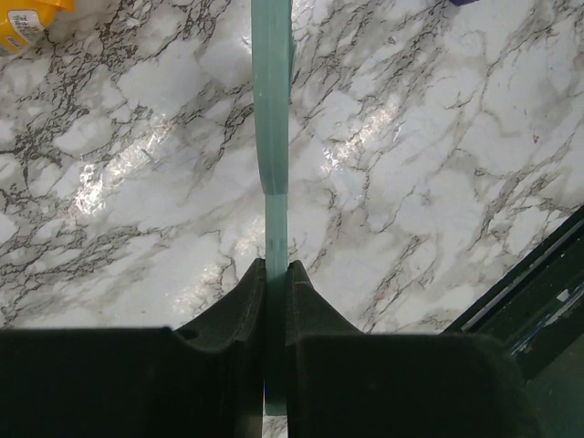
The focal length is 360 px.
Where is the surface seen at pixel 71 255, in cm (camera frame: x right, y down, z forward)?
(-16.9, 2.5, 26.9)

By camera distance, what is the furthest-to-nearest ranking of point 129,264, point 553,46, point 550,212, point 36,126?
point 550,212
point 553,46
point 129,264
point 36,126

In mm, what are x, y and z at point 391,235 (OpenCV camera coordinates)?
(92, 12, 338)

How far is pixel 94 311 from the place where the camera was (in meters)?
0.285

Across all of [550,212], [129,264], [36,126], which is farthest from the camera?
[550,212]

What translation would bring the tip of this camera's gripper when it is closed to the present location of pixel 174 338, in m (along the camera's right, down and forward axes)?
(-0.006, -0.007, -0.113)

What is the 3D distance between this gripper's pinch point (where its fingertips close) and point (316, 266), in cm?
18.0

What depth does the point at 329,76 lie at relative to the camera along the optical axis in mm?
283

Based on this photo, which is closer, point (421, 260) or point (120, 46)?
point (120, 46)

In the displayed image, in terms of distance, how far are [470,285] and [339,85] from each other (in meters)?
0.252

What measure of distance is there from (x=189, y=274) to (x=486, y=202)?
29.4 cm

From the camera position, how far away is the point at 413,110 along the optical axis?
30.9cm

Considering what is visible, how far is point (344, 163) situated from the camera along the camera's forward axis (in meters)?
0.306

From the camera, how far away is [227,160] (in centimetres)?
28.0

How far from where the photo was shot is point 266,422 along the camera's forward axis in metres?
0.092

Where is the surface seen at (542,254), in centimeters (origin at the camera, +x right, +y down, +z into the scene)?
(27.8, 3.5, 39.7)

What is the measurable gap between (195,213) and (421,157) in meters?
0.204

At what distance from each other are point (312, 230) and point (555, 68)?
27.8 centimetres

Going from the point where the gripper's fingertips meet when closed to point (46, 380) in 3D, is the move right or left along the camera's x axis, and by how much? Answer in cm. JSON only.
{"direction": "left", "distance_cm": 1.6}

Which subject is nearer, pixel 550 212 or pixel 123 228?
pixel 123 228

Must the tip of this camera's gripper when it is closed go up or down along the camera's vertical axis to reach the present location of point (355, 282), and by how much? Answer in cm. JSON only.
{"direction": "down", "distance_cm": 3.8}

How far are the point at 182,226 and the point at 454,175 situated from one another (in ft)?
0.828

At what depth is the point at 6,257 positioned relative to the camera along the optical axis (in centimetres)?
25.8

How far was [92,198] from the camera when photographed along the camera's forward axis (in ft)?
0.861

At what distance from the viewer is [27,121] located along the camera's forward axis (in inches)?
9.42

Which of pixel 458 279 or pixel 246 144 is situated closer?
pixel 246 144
